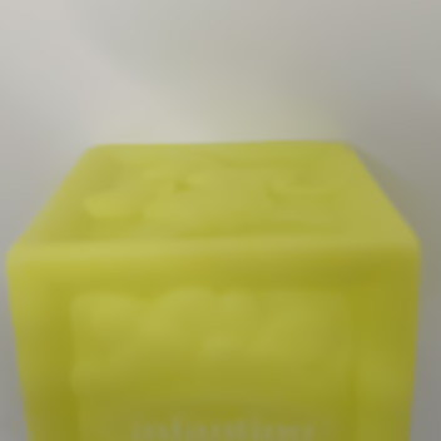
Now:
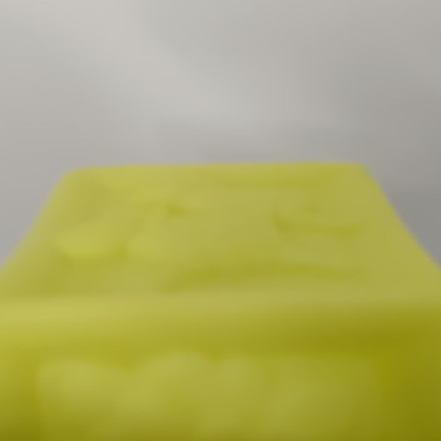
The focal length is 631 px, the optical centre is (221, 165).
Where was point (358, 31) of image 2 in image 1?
[404, 49]
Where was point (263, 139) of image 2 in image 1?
hidden
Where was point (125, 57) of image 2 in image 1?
[98, 83]
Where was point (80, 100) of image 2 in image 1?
[40, 139]
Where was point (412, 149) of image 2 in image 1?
out of view
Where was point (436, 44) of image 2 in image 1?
out of view
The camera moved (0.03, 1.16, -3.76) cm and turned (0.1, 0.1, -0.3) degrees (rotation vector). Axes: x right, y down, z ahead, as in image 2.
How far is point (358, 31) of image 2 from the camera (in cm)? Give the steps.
In image 1: (404, 49)
Lens distortion: small
Corrected for the turn = (404, 49) rotated by (-0.1, -0.1, 0.3) degrees = (403, 51)
Shift in x = 403 − 358 = 45 px
Pixels from centre = 403 − 221 = 182 px
Depth = (focal length × move right − pixels from centre × move ahead) / shift = (631 × 0.03 − 182 × (-3.76)) / 45 = (18.93 − (-684.32)) / 45 = 703.25 / 45 = 15.6 cm
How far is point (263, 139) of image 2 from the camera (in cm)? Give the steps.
In image 1: hidden, so can't triangulate
Depth ≈ 16.4 cm
